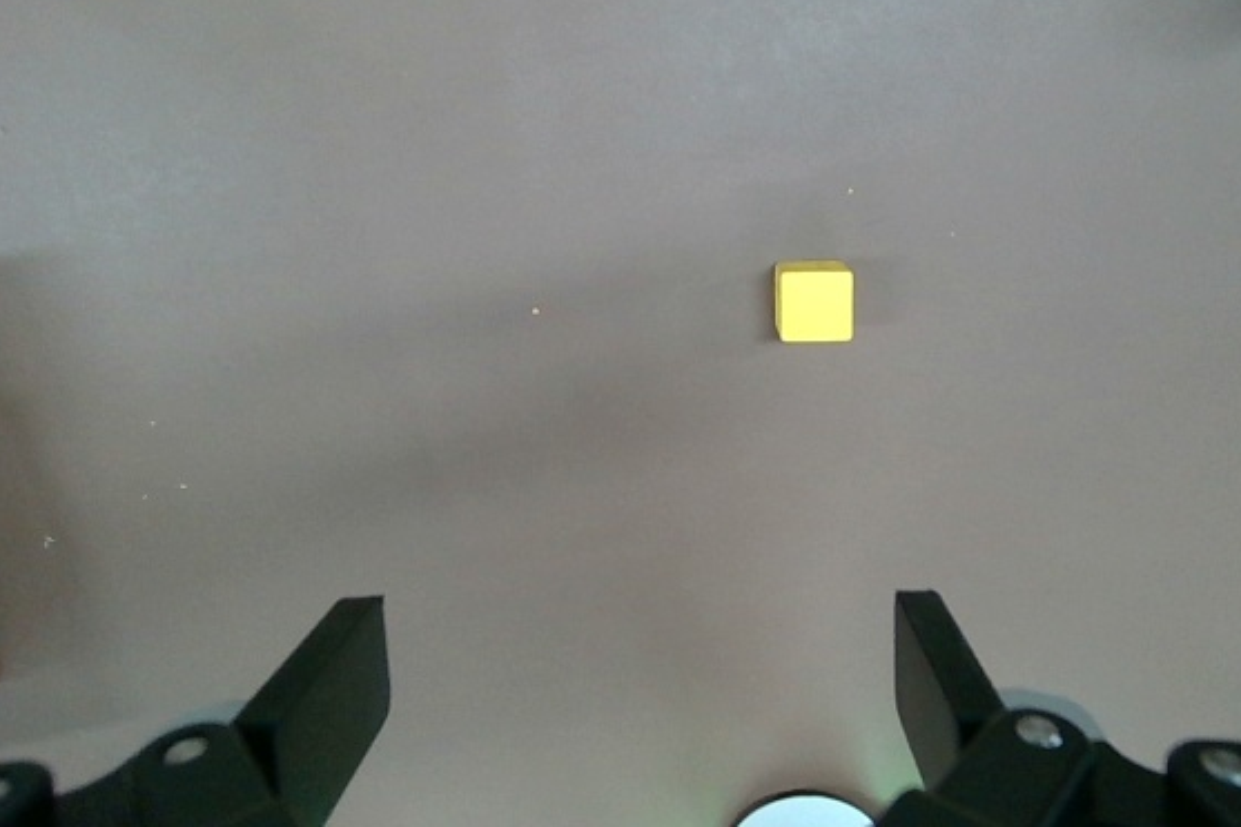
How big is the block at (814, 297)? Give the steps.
Physical size ≈ 5.7 cm
Edges: (814, 261), (814, 344)
Apparent size = 344 - 261 = 83 px
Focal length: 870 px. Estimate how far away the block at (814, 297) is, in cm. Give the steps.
Depth = focal length * physical size / apparent size = 870 * 5.7 / 83 = 59.7 cm
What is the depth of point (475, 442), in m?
0.67
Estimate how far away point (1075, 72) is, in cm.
60.9
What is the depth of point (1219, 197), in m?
0.63
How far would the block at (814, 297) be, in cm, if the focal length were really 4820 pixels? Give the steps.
Depth = focal length * physical size / apparent size = 4820 * 5.7 / 83 = 331.0 cm
